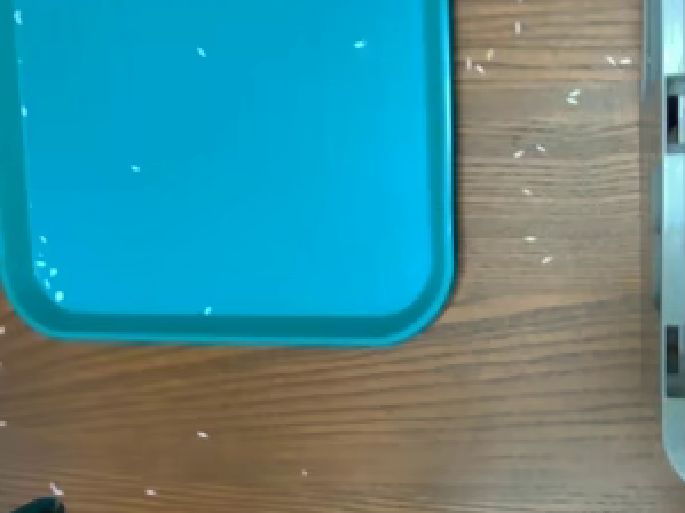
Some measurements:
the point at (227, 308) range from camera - 463 millimetres.
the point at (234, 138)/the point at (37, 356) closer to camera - The point at (234, 138).
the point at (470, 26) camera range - 394 millimetres.
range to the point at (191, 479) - 486 millimetres.
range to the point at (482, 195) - 398 millimetres.
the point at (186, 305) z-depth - 474 millimetres.
